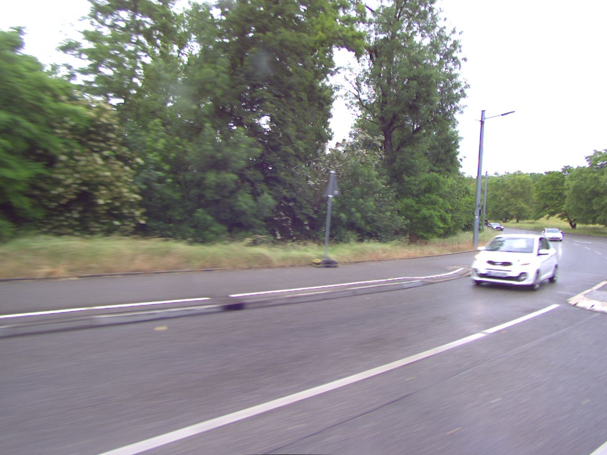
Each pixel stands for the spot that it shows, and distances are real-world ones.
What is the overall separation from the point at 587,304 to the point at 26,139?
14525 millimetres

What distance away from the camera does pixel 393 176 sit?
27820 millimetres

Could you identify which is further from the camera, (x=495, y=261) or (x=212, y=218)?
(x=212, y=218)

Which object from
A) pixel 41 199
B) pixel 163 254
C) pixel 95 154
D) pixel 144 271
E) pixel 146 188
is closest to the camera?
pixel 144 271

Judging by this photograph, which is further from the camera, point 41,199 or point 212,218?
point 212,218

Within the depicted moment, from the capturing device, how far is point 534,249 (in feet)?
36.3

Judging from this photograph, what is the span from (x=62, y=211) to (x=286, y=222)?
962 cm

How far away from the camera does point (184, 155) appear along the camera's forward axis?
1392 centimetres

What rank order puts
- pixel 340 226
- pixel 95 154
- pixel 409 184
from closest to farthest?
pixel 95 154 → pixel 340 226 → pixel 409 184

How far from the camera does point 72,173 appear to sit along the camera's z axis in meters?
11.1

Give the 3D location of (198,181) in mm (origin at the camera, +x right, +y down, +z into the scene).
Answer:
(-4177, -1782, 14741)

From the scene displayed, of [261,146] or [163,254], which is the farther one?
[261,146]

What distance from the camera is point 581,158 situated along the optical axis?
2264 inches

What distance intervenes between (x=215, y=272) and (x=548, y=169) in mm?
77705

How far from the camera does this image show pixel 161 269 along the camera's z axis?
8838 millimetres

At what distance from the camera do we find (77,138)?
11978 mm

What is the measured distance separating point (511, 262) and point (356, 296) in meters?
5.26

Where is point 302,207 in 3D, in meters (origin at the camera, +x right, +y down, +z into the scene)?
(-0.06, -0.91, 17.80)

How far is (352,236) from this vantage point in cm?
1802

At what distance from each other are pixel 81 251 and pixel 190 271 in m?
2.43

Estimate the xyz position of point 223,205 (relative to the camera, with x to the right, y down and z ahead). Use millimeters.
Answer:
(-3185, -832, 14656)

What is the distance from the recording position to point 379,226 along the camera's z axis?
1994 cm

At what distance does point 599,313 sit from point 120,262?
10.1m
